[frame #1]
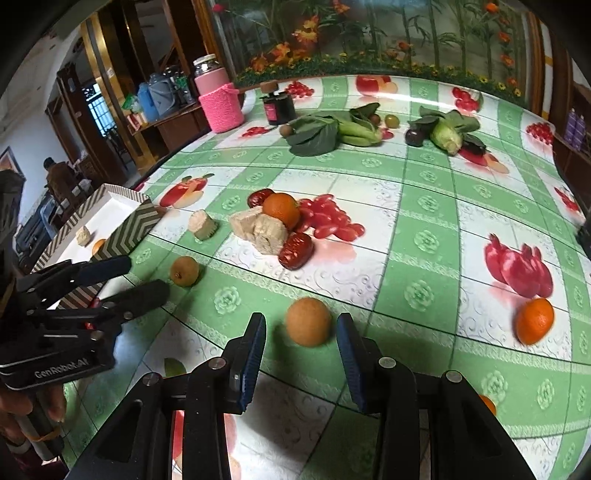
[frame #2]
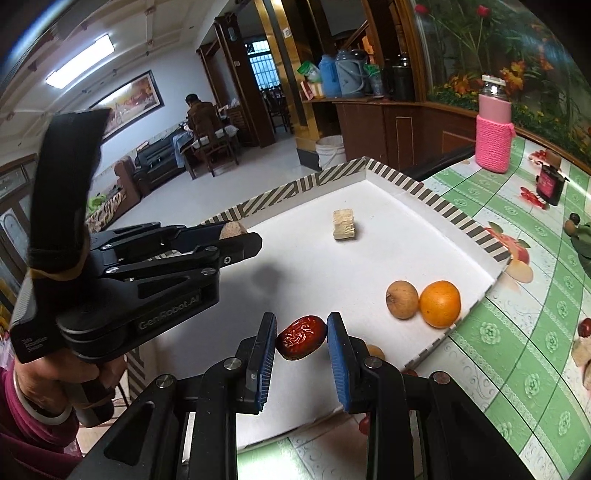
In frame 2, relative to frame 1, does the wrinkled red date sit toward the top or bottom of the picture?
bottom

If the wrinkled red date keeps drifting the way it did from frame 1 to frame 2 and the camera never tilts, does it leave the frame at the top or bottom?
bottom

